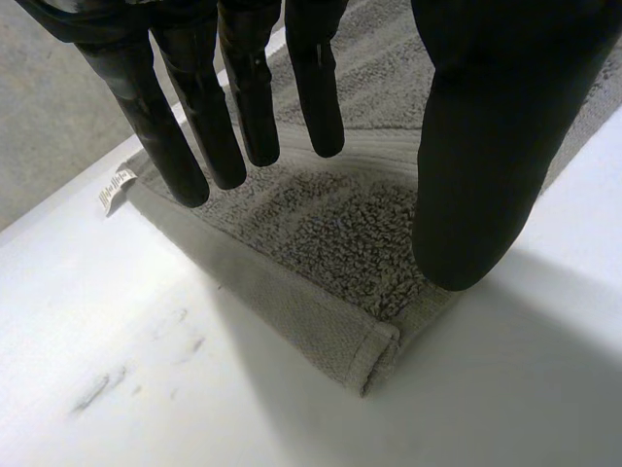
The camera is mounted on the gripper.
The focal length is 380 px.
Query: Distance from camera to the spot at column 23, row 201: does it exceed 100 centimetres?
A) No
B) Yes
Result: A)
Query: Camera-to-spot at column 120, row 119 range?
A) 30.1 centimetres
B) 14.5 centimetres
C) 62.3 centimetres
D) 7.0 centimetres
Result: C)
Query: What's the spatial distance between the spot at column 23, row 201 and the spot at column 120, row 119?
A) 20.0 centimetres
B) 2.4 centimetres
C) 9.8 centimetres
D) 4.8 centimetres
Result: A)
Query: How far does the camera sit from the spot at column 46, row 82?
A) 110.3 centimetres
B) 215.5 centimetres
C) 56.4 centimetres
Result: C)
